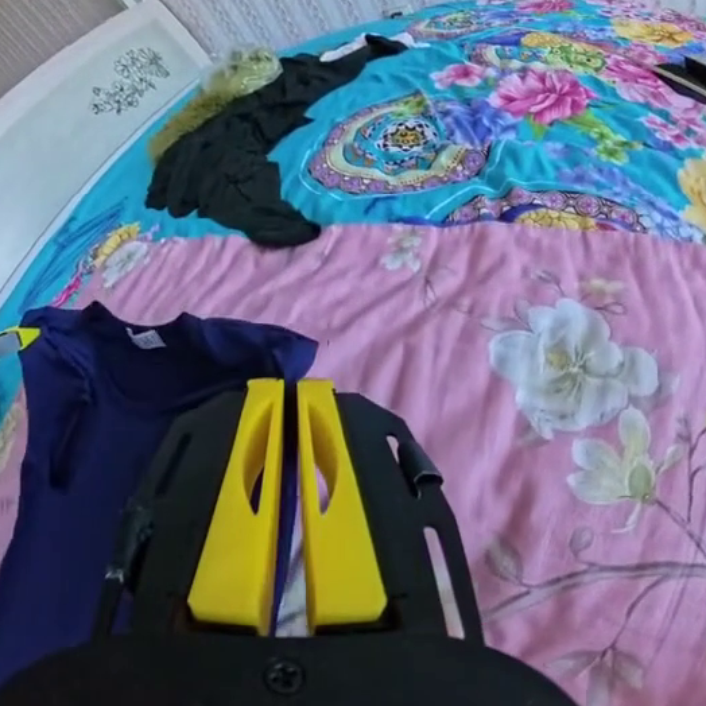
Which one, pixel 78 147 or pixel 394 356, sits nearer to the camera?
pixel 394 356

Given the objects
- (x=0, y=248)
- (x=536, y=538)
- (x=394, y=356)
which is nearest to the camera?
(x=536, y=538)

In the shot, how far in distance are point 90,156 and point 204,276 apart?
3.343 feet

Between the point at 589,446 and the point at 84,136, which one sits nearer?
the point at 589,446

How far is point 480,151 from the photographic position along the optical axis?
0.446 metres

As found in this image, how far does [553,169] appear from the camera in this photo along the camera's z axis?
0.395 metres

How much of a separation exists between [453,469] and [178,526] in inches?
8.78

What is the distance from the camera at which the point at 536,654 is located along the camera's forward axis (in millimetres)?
176

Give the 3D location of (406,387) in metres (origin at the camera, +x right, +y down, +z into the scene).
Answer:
(0.042, 0.026, 0.297)

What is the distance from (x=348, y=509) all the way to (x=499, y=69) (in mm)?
779

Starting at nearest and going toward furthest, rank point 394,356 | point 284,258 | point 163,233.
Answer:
point 394,356 < point 284,258 < point 163,233

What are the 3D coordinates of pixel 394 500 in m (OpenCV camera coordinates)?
(0.010, 0.031, 0.078)

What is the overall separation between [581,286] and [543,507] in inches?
7.39

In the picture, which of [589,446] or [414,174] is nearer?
[589,446]

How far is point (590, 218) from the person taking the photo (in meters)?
0.341

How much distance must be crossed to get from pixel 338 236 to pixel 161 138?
77.6 centimetres

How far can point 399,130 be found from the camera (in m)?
0.539

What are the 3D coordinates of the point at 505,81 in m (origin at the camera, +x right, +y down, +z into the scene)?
(0.276, -0.454, 0.532)

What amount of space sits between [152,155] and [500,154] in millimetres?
866

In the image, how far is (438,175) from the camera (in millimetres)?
447

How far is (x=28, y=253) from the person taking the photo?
875mm

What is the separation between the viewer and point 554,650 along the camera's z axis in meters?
0.174

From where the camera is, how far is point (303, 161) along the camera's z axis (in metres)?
0.578
